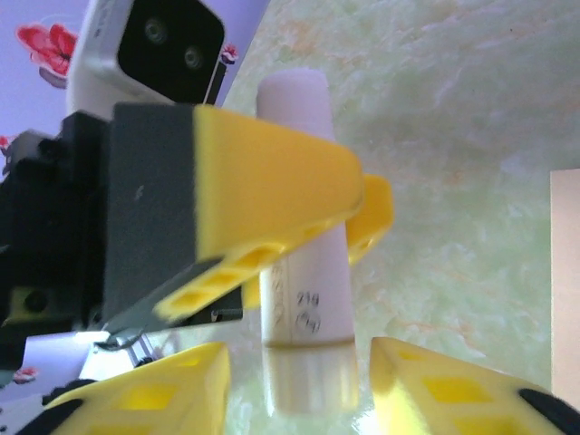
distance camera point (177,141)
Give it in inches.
3.0
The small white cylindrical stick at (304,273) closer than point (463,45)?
Yes.
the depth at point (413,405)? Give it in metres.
0.061
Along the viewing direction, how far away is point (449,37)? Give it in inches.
13.0
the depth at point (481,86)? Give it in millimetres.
294
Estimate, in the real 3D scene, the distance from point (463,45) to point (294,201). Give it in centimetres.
32.6
